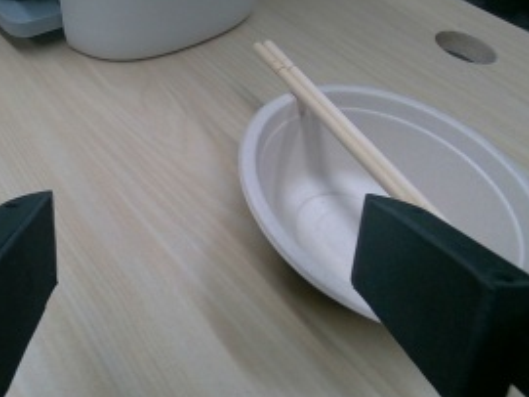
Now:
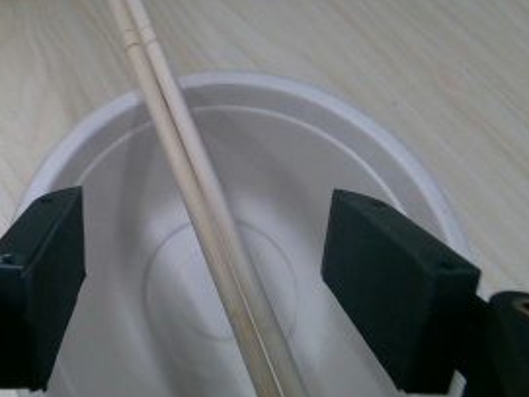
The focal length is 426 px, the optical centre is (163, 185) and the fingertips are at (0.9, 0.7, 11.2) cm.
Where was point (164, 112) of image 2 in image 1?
[318, 103]
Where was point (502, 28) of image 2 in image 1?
[474, 83]
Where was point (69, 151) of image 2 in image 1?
[257, 131]
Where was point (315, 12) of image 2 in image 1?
[352, 73]
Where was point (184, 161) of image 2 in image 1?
[346, 132]
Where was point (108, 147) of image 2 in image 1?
[274, 131]
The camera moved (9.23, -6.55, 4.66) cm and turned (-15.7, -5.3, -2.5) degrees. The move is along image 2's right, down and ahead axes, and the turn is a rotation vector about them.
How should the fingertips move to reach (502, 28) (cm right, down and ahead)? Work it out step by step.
In image 1: (474, 83)
Lens distortion: small
With the camera's turn undone = (474, 83) rotated by (15.7, 5.3, 2.5) degrees = (589, -50)
Disparity in x = 589 - 502 = 87 px
Pixels from centre = 589 - 163 = 426 px
Depth = (focal length * move right - pixels from centre * move ahead) / disparity = (426 * 9.23 - 426 * 4.66) / 87 = (3931.98 - 1985.16) / 87 = 1946.82 / 87 = 22.4 cm
Right of the camera: about 18.0 cm
Down from the camera: about -8.3 cm
From the fingertips = (right, down, depth) - fingertips = (18.0, -8.3, 22.4) - (0.9, 0.7, 11.2) = (17.1, -9.0, 11.2) cm
Would the fingertips close on that exact spot? no
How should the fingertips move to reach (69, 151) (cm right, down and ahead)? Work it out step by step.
In image 1: (257, 131)
Lens distortion: small
With the camera's turn undone = (257, 131) rotated by (15.7, 5.3, 2.5) degrees = (314, 7)
Disparity in x = 314 - 69 = 245 px
Pixels from centre = 314 - 163 = 151 px
Depth = (focal length * move right - pixels from centre * move ahead) / disparity = (426 * 9.23 - 151 * 4.66) / 245 = (3931.98 - 703.66) / 245 = 3228.32 / 245 = 13.2 cm
Right of the camera = (x - centre x) * depth / focal length = (69 - 163) * 13.2 / 426 = -2.9 cm
Down from the camera = (y - centre y) * depth / focal length = (151 - 185) * 13.2 / 426 = -1.1 cm
From the fingertips = (right, down, depth) - fingertips = (-2.9, -1.1, 13.2) - (0.9, 0.7, 11.2) = (-3.8, -1.8, 2.0) cm
Would the fingertips close on that exact spot? no
